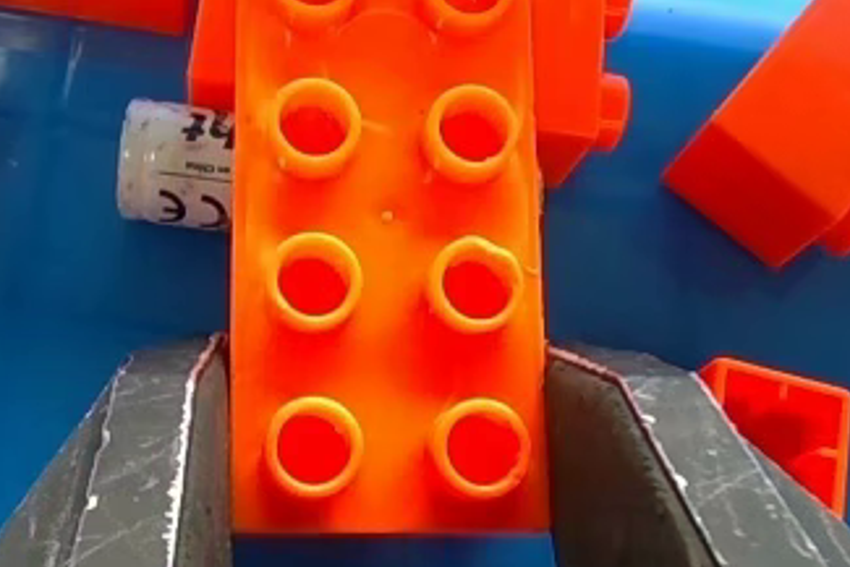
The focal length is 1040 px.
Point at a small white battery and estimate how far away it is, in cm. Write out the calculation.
Pixel: (168, 168)
Endpoints: (170, 224), (181, 106)
Span in pixels = sqrt((181 - 170)**2 + (224 - 106)**2) = 119 px
Actual span ~ 1.4 cm
Depth = focal length * actual span / span in pixels = 1040 * 1.4 / 119 = 12.2 cm
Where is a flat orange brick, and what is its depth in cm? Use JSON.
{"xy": [385, 223], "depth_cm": 9.6}
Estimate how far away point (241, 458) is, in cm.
9.2
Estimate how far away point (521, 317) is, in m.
0.10
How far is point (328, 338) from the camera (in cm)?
9.4
